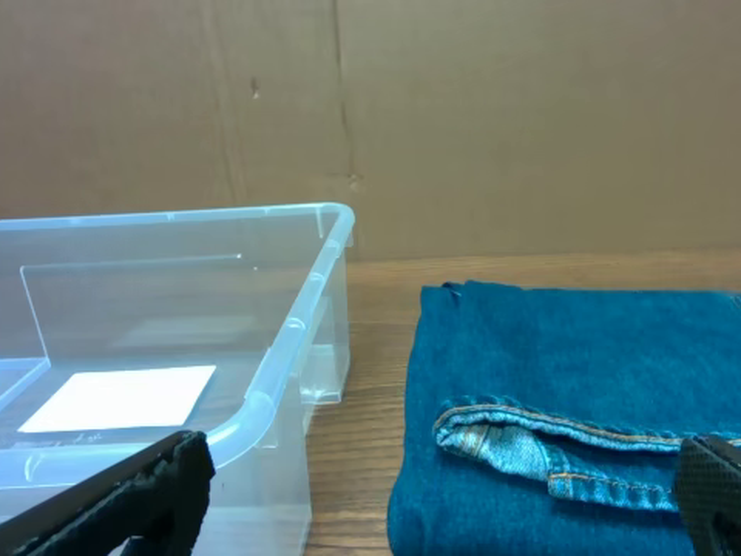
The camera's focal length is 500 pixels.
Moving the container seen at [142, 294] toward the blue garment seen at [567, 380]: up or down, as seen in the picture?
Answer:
down
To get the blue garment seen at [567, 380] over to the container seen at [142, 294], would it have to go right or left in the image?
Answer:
left
